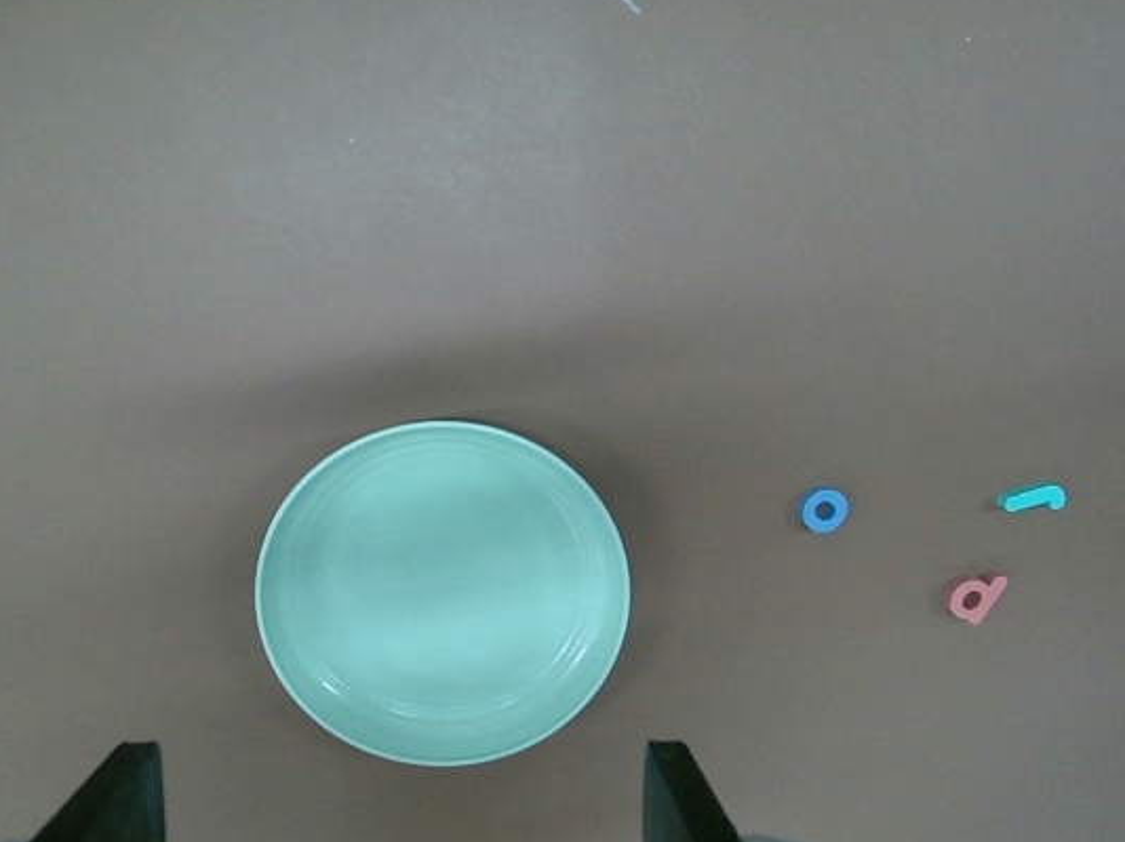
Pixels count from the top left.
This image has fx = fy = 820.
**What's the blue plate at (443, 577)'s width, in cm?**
About 19.7 cm.

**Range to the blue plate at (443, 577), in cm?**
About 45.0 cm from the camera.

